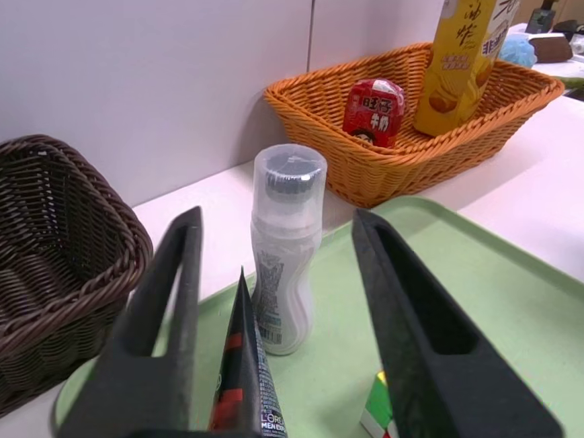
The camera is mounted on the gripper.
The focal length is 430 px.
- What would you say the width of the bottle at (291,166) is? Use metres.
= 0.037
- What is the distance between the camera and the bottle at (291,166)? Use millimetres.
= 231
